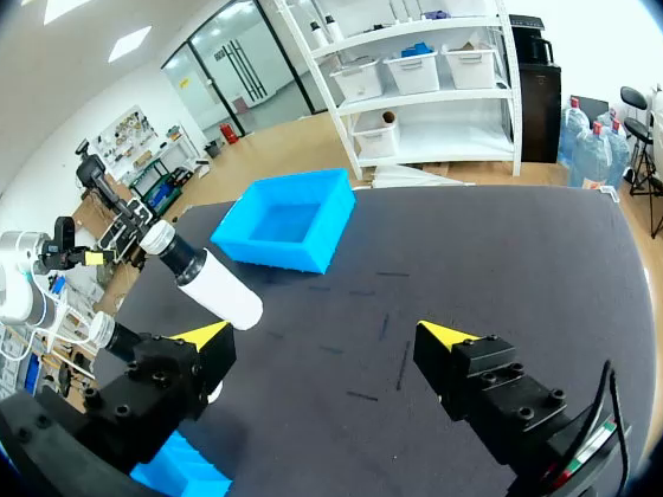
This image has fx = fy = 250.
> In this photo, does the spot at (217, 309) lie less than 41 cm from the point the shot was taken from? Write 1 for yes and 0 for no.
1
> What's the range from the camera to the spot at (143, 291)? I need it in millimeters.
573 mm.
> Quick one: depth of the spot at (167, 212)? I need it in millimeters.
3356 mm.
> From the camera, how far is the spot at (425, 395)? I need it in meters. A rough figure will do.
0.21 m.
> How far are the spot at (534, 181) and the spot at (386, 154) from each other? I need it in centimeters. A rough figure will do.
99 cm.
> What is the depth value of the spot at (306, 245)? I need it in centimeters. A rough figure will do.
32 cm.
